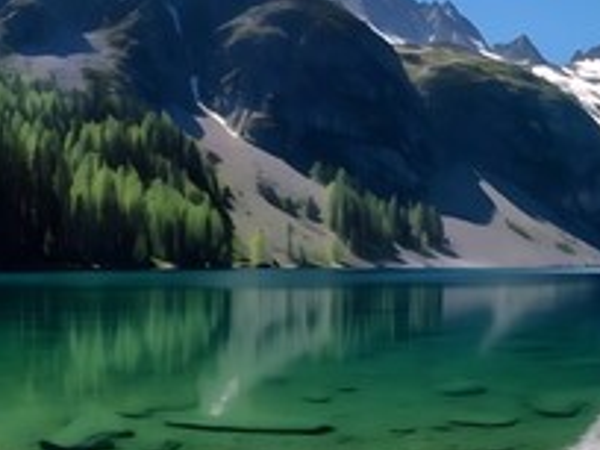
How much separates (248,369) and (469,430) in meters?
16.2

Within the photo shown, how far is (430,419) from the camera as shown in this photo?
26648mm

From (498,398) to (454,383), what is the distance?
3.97 meters

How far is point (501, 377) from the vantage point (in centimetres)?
3562

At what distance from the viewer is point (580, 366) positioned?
39.0 meters

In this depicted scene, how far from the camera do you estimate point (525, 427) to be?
976 inches

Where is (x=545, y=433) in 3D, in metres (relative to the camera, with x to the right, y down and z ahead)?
(5.36, 4.62, 23.85)

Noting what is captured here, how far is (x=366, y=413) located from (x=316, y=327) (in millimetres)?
34052

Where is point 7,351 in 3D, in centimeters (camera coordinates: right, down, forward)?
(-1104, 501, 4756)

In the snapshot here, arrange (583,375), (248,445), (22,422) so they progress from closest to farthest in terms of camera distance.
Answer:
(248,445), (22,422), (583,375)

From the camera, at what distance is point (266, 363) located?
138 ft

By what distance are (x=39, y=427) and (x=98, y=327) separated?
3480cm

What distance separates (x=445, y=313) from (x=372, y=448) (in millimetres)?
54254

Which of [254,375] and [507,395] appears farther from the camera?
[254,375]

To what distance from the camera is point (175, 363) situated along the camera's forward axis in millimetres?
42160

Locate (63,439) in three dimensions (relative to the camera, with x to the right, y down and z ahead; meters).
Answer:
(-4.67, 4.44, 24.59)

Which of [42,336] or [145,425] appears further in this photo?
[42,336]

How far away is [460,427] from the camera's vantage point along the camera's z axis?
82.4ft

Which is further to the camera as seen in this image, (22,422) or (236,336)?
(236,336)

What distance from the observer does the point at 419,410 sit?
92.8ft

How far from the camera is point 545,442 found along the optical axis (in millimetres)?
22749

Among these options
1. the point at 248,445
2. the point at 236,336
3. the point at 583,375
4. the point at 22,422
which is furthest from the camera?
the point at 236,336

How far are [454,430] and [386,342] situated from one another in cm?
2690
